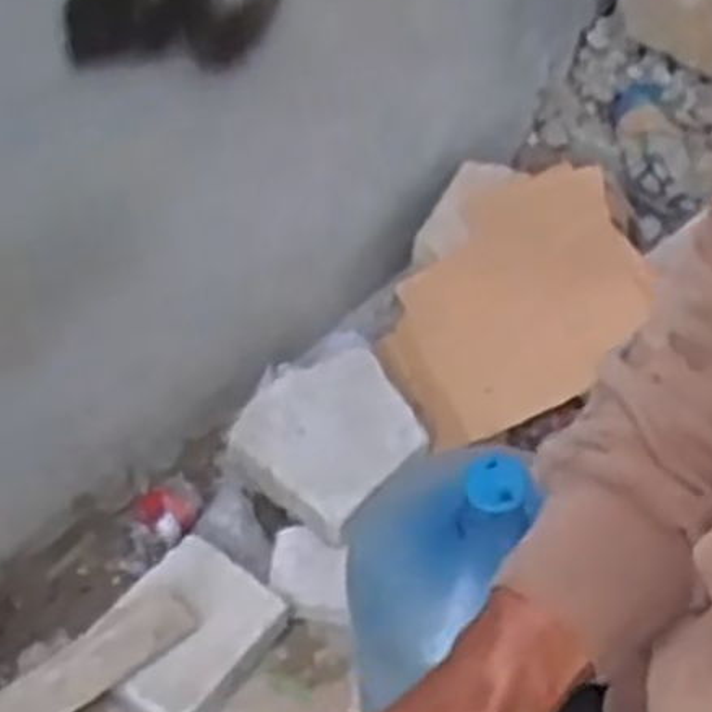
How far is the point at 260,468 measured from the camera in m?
1.563

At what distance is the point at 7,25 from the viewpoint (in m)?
1.082

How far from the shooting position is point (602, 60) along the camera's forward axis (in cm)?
188.6

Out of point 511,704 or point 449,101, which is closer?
point 511,704

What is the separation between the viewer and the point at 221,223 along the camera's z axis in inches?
57.77

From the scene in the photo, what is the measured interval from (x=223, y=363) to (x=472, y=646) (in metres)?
1.162

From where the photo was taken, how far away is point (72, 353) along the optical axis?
4.600 feet

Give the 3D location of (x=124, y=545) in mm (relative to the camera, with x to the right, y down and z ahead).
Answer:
(-278, 228, 1554)

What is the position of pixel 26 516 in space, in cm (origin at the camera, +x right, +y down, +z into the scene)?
(-37.5, 18.3, 148.3)

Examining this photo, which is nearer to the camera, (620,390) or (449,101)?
(620,390)

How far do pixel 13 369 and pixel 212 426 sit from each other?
356mm

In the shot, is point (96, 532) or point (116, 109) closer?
point (116, 109)

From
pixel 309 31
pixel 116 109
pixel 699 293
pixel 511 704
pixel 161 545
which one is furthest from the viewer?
pixel 161 545

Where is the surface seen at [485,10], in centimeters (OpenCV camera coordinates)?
(16.6, -44.3, 163.5)

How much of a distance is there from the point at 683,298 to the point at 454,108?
1.236 meters

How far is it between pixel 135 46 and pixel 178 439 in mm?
558

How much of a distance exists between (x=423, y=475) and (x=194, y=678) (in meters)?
0.352

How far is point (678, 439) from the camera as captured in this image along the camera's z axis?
0.489 metres

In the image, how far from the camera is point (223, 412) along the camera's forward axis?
5.408 ft

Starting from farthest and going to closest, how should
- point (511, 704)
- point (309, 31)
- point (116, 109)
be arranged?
point (309, 31) > point (116, 109) > point (511, 704)

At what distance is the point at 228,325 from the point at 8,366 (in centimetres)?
31.1

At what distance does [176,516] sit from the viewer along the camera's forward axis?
5.273 ft

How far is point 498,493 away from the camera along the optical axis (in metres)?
1.037
